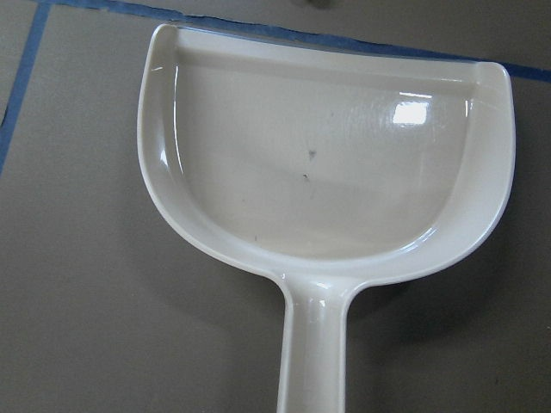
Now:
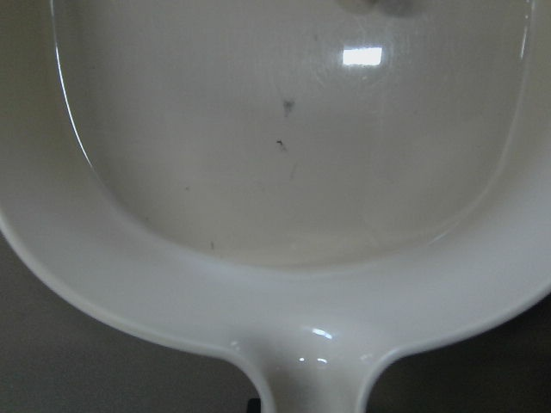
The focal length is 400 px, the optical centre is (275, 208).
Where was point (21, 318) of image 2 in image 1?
[69, 282]
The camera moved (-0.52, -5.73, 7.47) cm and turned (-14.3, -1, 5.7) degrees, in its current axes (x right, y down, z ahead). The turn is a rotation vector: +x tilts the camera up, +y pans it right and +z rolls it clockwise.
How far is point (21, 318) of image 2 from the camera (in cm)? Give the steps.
In image 1: (69, 282)
Lens distortion: small
With the camera's turn undone = (69, 282) rotated by (14.3, 1, -5.7) degrees = (85, 200)
Disparity in y = 200 − 318 = -118 px
Pixels from centre = 200 − 208 = -8 px
Depth = (focal length × move down − pixels from centre × move ahead) / disparity = (400 × (-5.73) − (-8) × 7.47) / (-118) = (-2292 − (-59.76)) / (-118) = -2232.24 / (-118) = 18.9 cm
